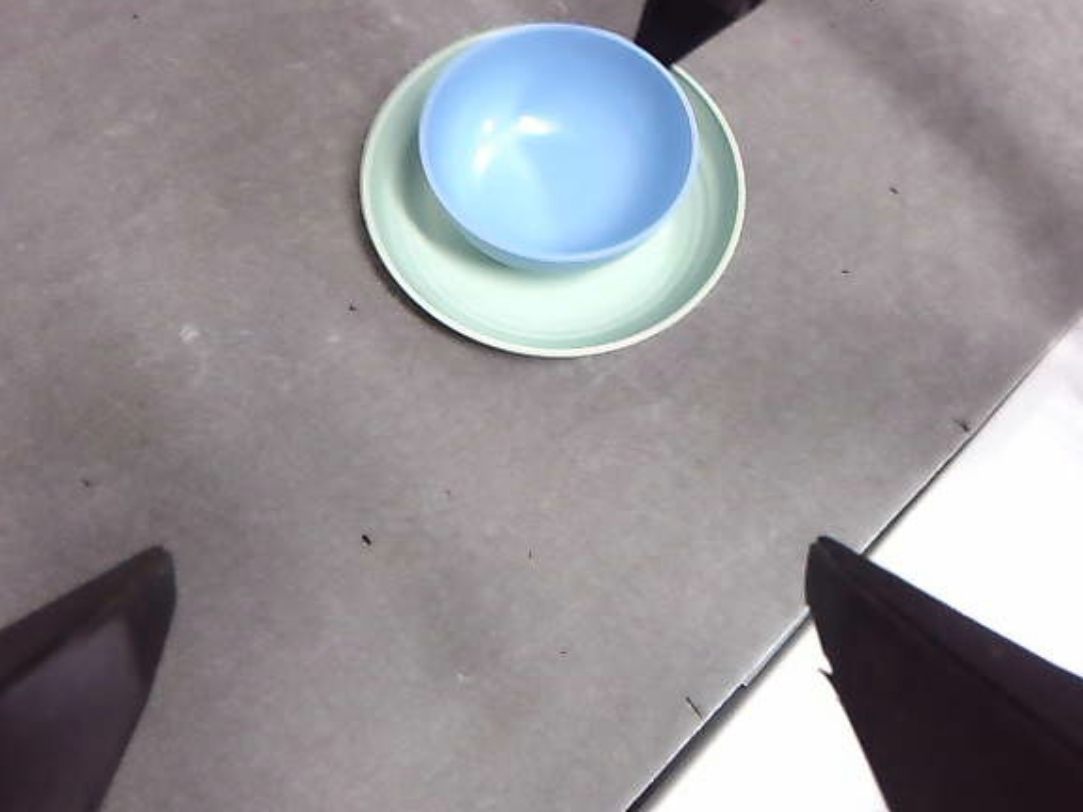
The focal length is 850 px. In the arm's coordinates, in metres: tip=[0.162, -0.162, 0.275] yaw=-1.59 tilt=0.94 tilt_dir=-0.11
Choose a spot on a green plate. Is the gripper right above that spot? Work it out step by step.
Green plate: at (596, 311)
Where the gripper would land: (425, 791)
Offset right in the picture ≈ 0.080 m
Offset up in the picture ≈ 0.225 m
Picture right, in the arm's axes = (cos(yaw), sin(yaw)) = (cos(-1.59), sin(-1.59)) = (-0.019, -1.000)
Picture up, in the arm's axes = (-sin(yaw), cos(yaw)) = (1.000, -0.019)
Move = offset right · picture right + offset up · picture up = 0.080 · (-0.019, -1.000) + 0.225 · (1.000, -0.019) = (0.223, -0.084) m
Target = tip + move = (0.162, -0.162) + (0.223, -0.084) = (0.385, -0.246) m
Distance to move = √(0.223² + (-0.084)²) = 0.238 m
Lined up (within 0.02 m)? 0.238 ≥ 0.02, so no
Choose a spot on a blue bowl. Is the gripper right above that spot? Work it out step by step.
Blue bowl: at (558, 138)
Where the gripper would land: (425, 791)
Offset right in the picture ≈ 0.060 m
Offset up in the picture ≈ 0.324 m
Picture right, in the arm's axes = (cos(yaw), sin(yaw)) = (cos(-1.59), sin(-1.59)) = (-0.019, -1.000)
Picture up, in the arm's axes = (-sin(yaw), cos(yaw)) = (1.000, -0.019)
Move = offset right · picture right + offset up · picture up = 0.060 · (-0.019, -1.000) + 0.324 · (1.000, -0.019) = (0.323, -0.066) m
Target = tip + move = (0.162, -0.162) + (0.323, -0.066) = (0.485, -0.228) m
Distance to move = √(0.323² + (-0.066)²) = 0.330 m
Lined up (within 0.02 m)? 0.330 ≥ 0.02, so no
